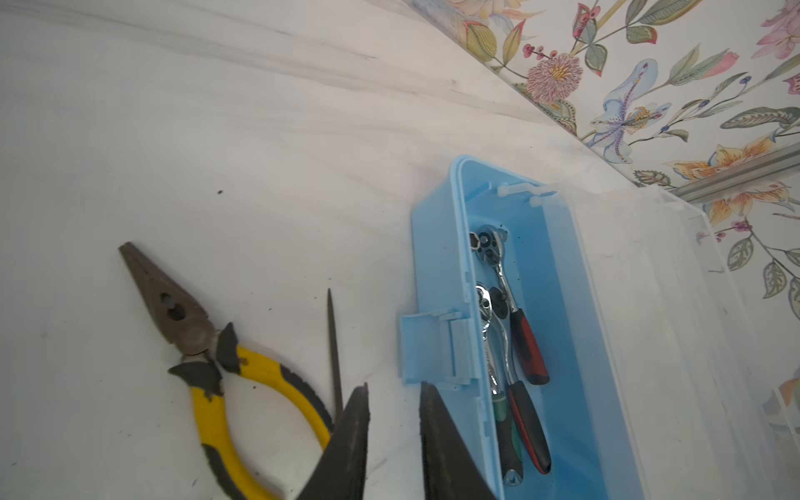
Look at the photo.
How much more must the gripper move forward for its fingers to be level with the tool kit @ [579, 334]? Round it. Say it as you would aloud. ten centimetres
Give me the range from the camera to the yellow-handled pliers @ [206, 344]. Round it. Say it as you would aloud. fifteen centimetres
left shift needed to align gripper with the yellow-handled pliers @ [206, 344]? Reply YES or NO. YES
